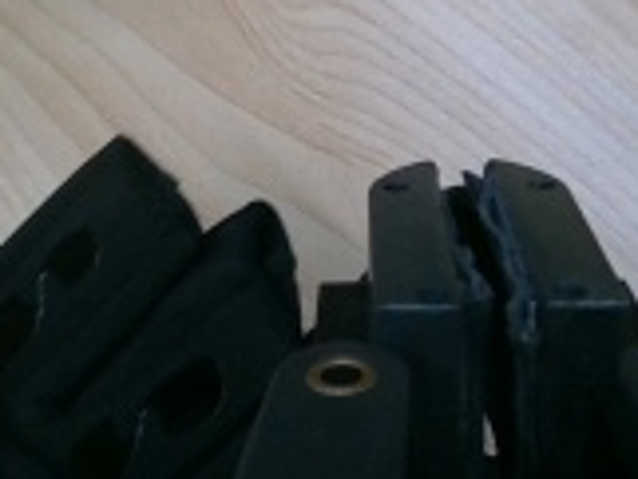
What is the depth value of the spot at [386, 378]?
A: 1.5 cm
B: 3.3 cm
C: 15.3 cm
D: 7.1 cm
D

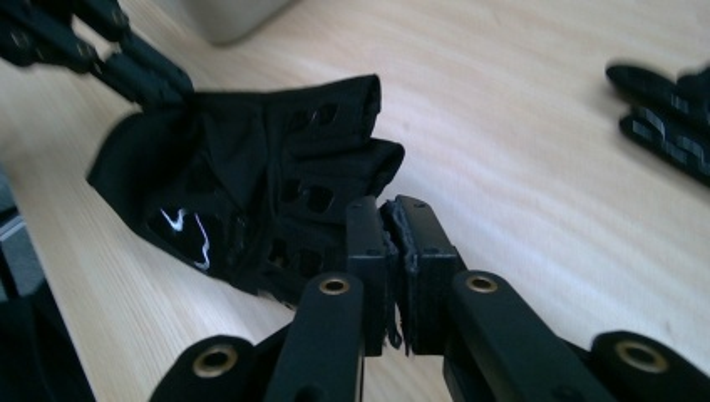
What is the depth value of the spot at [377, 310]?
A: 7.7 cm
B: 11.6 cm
A

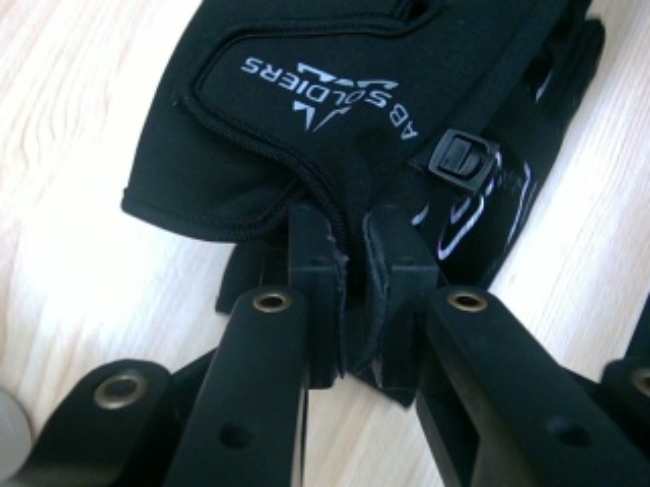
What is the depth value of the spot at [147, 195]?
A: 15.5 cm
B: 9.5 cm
B

